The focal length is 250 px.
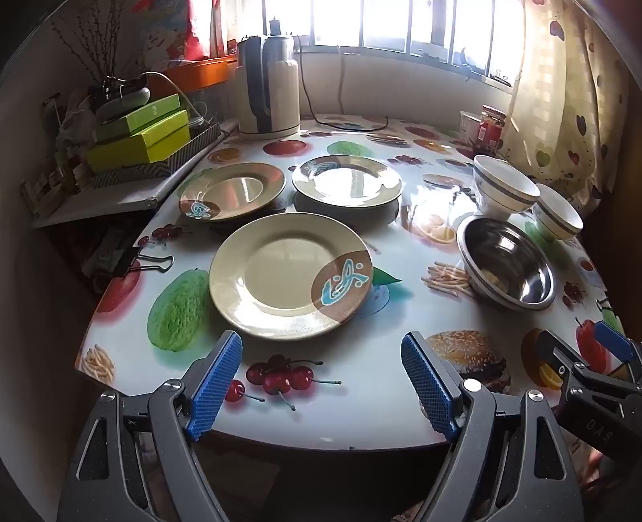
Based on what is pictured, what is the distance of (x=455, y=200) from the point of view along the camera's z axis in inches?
12.59

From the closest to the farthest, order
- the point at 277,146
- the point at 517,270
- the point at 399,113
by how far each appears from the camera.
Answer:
the point at 517,270 < the point at 277,146 < the point at 399,113

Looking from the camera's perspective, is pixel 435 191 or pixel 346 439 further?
pixel 435 191

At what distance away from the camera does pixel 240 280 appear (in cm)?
21.8

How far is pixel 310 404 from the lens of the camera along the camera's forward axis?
15.3cm

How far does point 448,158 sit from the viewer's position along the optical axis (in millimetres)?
431

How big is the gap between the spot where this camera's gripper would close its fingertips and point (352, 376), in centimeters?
6.1

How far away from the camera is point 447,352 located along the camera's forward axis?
0.173 meters

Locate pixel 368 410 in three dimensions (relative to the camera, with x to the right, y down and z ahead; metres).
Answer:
(0.034, 0.098, 0.149)

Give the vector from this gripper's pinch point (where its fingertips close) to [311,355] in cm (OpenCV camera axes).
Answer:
(-0.5, 3.0, 4.7)

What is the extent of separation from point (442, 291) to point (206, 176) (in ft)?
1.158

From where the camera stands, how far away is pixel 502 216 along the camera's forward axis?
0.903 feet

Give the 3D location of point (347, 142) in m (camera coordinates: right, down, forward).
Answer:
(0.057, -0.256, 0.451)

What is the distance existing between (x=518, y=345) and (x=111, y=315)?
415 mm

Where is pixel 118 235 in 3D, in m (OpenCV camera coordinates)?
(-0.651, -0.110, 0.600)

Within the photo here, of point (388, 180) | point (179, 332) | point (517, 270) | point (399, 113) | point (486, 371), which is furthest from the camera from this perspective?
point (399, 113)

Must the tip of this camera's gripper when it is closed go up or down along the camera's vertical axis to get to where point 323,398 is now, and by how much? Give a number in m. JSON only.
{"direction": "down", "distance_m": 0.055}

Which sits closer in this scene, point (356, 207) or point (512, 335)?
point (512, 335)

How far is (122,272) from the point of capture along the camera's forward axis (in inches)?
9.11

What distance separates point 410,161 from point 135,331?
1.583 feet

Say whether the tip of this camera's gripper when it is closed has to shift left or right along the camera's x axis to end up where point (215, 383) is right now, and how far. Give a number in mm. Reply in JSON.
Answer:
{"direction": "left", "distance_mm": 39}

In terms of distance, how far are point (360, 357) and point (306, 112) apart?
27.70 inches

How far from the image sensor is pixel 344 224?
0.277 m

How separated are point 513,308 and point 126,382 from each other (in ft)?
1.131

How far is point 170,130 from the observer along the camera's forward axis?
39.0cm

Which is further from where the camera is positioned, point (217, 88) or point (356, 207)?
point (217, 88)

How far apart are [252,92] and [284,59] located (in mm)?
127
